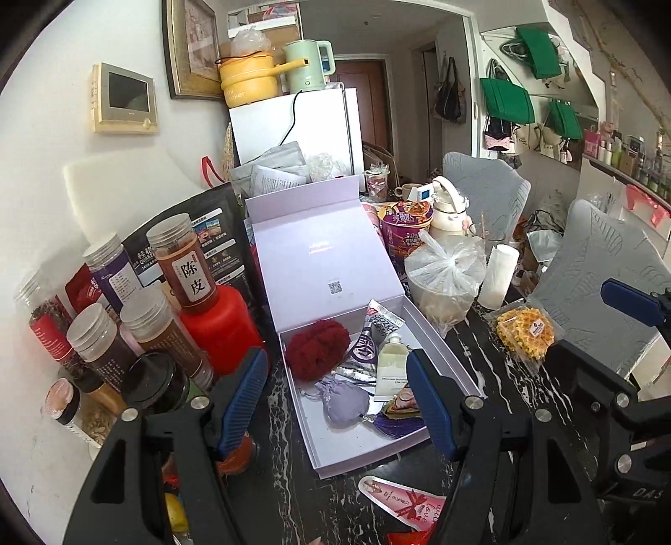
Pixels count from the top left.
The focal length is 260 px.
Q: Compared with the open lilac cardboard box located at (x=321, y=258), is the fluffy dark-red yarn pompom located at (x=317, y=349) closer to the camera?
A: yes
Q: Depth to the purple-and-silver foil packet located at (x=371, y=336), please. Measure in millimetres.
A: The z-distance from the camera to the purple-and-silver foil packet located at (x=371, y=336) is 377 mm.
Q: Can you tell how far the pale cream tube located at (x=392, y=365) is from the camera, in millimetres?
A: Looking through the camera, the pale cream tube located at (x=392, y=365) is about 354 mm away.
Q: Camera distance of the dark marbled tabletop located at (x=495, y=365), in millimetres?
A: The camera is separated from the dark marbled tabletop located at (x=495, y=365) by 346 mm.
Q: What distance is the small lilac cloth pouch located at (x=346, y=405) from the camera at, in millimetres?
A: The distance from the camera to the small lilac cloth pouch located at (x=346, y=405) comes out to 309 mm.
